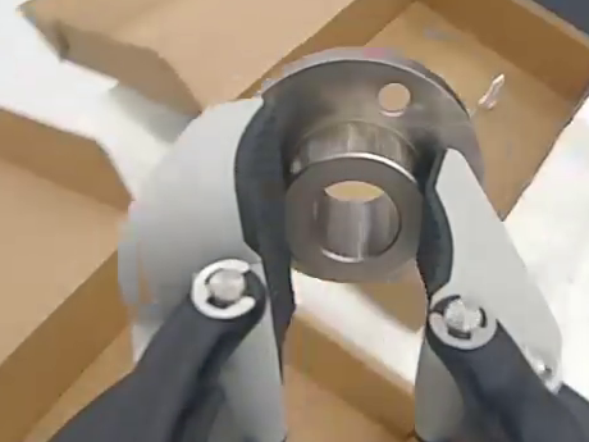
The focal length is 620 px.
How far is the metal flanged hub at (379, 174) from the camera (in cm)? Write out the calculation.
Real size: about 4.8 cm
Opposite edges: (359, 51), (396, 271)
Apparent size = sqrt((396 - 359)^2 + (271 - 51)^2) = 223 px
Depth = focal length * real size / apparent size = 620 * 4.8 / 223 = 13.3 cm
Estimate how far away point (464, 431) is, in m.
0.09
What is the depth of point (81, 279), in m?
0.37
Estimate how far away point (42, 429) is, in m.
0.38
